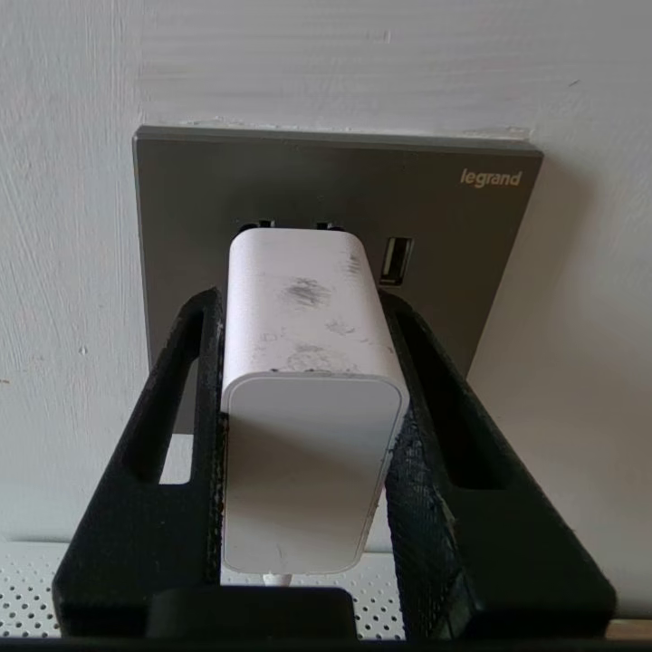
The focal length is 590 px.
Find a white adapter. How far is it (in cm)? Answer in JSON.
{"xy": [314, 397], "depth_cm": 9.0}
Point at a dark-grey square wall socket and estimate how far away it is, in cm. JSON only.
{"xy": [427, 196], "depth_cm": 12.3}
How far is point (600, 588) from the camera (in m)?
0.07
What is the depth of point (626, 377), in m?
0.16
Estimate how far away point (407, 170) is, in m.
0.12
